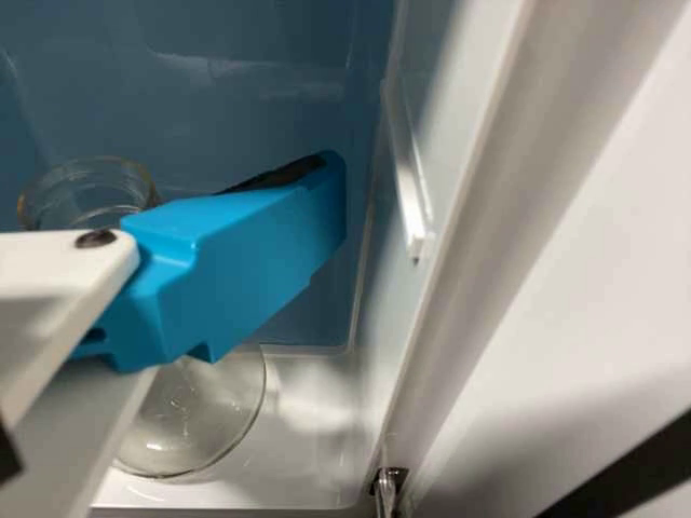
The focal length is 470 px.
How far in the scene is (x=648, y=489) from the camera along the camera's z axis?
0.068 meters

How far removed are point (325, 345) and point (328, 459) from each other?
6.1cm

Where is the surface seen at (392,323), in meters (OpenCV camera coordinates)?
(0.015, 0.019, 0.137)

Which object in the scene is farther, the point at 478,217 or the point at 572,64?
the point at 478,217

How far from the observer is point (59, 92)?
28.5 centimetres

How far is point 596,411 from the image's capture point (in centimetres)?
7.5

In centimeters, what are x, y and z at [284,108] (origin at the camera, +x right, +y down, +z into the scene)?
(-3.6, -9.7, 30.1)

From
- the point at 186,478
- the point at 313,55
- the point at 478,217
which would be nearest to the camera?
the point at 478,217

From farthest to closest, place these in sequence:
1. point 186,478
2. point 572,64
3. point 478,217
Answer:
1. point 186,478
2. point 478,217
3. point 572,64

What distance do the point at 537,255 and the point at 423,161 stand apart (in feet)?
0.111

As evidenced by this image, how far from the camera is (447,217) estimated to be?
85 millimetres

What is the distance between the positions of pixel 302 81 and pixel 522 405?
0.248m

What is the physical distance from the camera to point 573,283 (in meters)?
0.074

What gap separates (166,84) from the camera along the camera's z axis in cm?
28.7

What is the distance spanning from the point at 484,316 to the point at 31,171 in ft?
0.993

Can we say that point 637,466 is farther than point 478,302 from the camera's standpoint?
No

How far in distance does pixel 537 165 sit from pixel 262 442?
0.649ft

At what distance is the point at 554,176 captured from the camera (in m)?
0.072

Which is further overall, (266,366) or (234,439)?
(266,366)

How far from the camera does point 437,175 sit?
0.091 meters

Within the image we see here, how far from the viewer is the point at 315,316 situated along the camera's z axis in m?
0.271

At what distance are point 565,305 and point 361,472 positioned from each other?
0.149m

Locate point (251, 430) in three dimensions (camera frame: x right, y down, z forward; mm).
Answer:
(-44, 83, 231)
